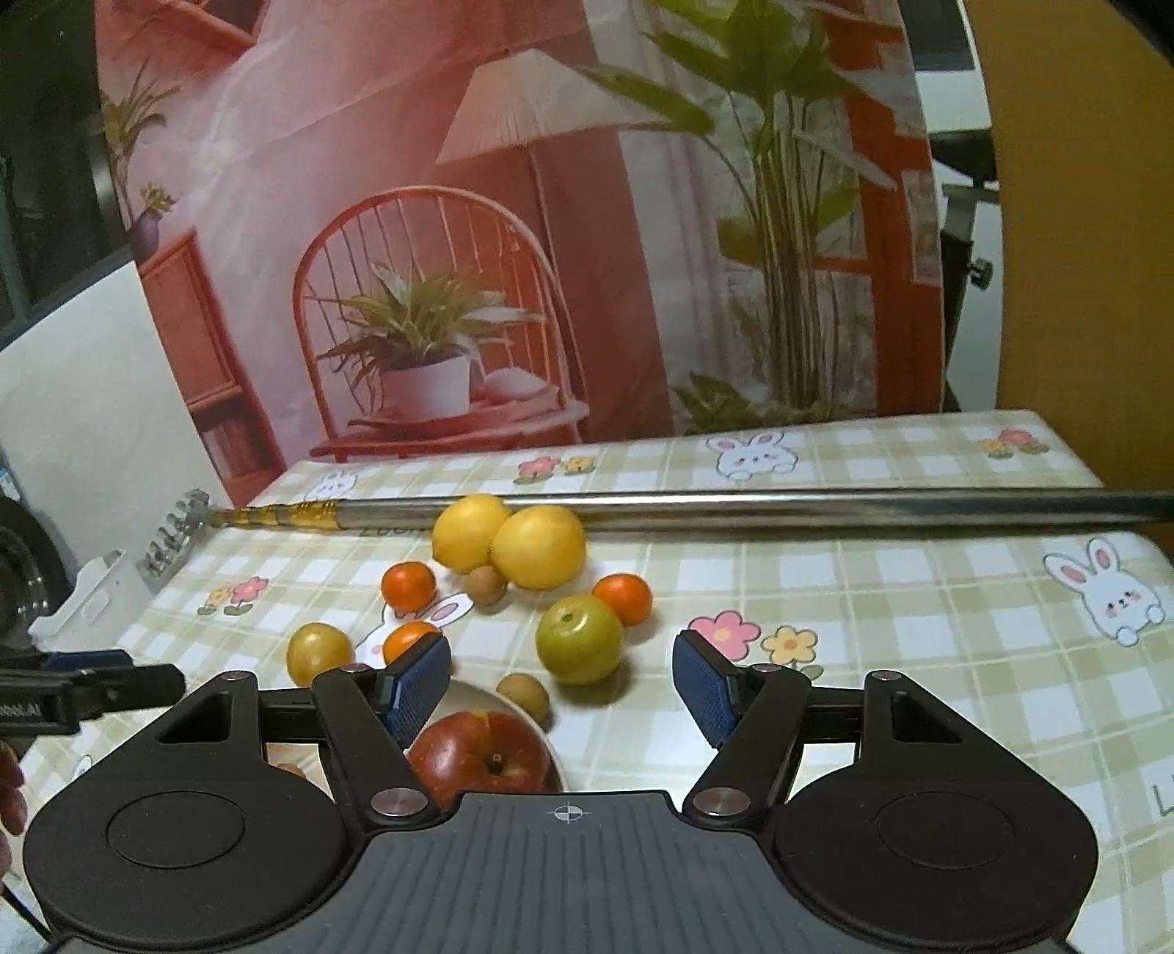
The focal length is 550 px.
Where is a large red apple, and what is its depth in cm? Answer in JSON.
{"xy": [467, 750], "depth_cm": 19.6}
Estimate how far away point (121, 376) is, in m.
1.034
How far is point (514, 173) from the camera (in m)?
0.570
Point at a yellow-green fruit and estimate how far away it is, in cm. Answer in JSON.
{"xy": [540, 548], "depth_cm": 34.2}
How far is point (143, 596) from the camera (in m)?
1.028
